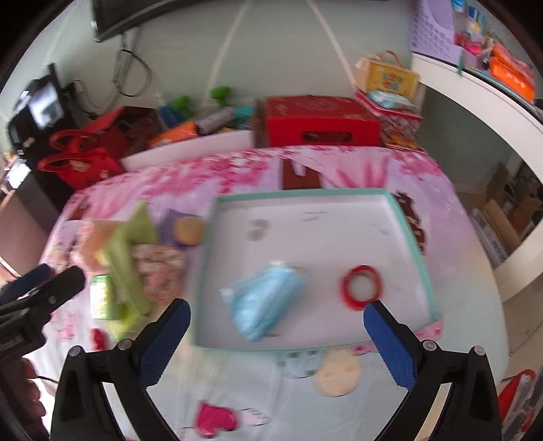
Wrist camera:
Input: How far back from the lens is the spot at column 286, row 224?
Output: Roughly 31.7 centimeters.
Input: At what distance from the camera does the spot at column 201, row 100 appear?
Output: Roughly 61.8 centimeters.
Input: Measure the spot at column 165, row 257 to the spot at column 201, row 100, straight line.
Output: Roughly 66.2 centimeters.
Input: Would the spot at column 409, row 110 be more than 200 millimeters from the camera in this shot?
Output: Yes.
